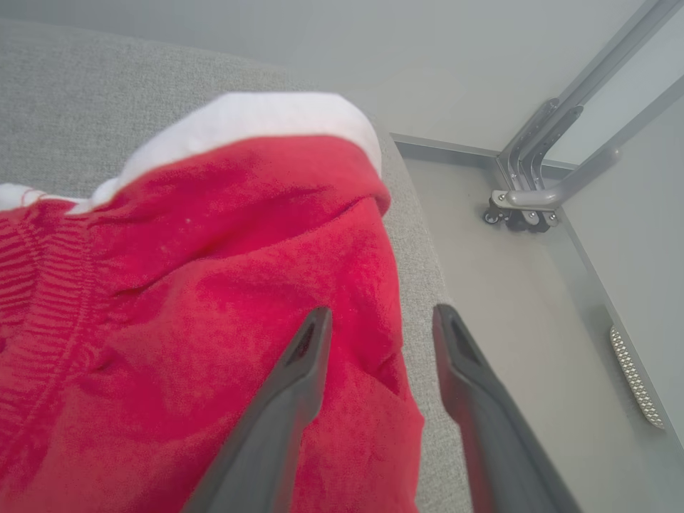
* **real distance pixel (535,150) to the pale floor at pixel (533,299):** 37.6 cm.
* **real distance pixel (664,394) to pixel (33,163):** 88.1 cm.
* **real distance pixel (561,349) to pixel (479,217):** 34.3 cm.
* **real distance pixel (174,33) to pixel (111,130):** 40.8 cm.
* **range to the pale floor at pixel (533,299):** 73.8 cm.
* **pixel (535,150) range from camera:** 84.5 cm.
